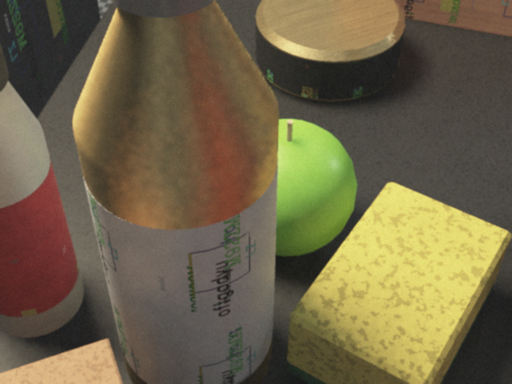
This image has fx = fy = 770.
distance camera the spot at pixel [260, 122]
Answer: 0.217 meters
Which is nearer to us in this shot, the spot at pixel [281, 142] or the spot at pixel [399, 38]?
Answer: the spot at pixel [281, 142]
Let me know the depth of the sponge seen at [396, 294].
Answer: 0.293 meters
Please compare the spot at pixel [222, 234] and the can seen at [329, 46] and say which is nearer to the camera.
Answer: the spot at pixel [222, 234]
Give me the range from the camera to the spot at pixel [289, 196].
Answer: 0.316 meters
